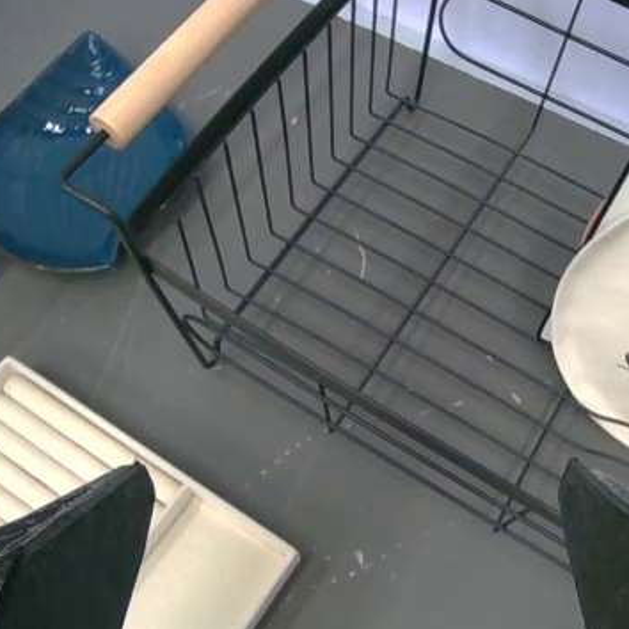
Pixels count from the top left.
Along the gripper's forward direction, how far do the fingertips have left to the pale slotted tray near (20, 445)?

Close to 6.9 in.

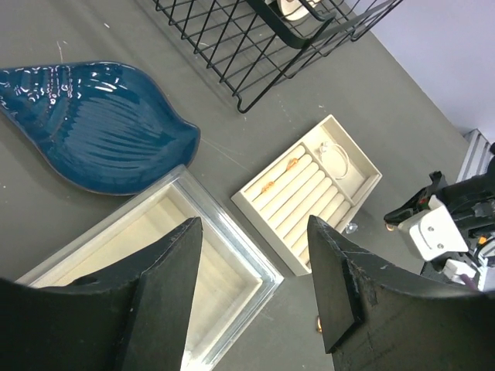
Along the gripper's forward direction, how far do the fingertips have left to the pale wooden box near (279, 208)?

Close to 6.0 in.

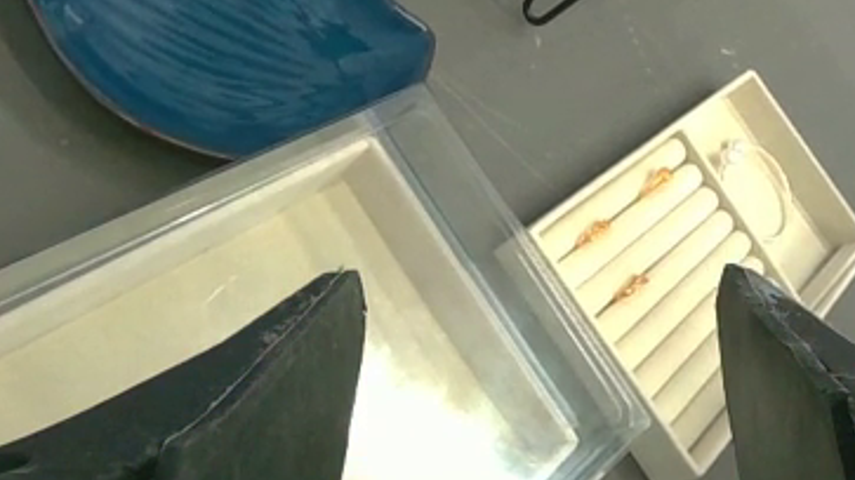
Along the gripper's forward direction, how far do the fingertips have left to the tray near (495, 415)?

Close to 2.5 in.

